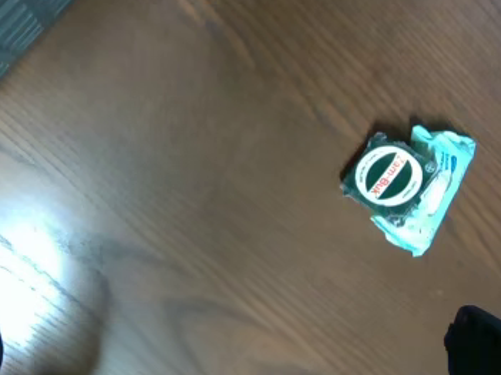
can u tell if the teal packet located at <403, 178> is left or right of gripper
[1] right [2] left
Answer:
[1]
How far ahead of the fingertips, along the approach axis, is the teal packet located at <403, 178>?
[1] 11.6 inches [2] 24.9 inches
Answer:
[1]
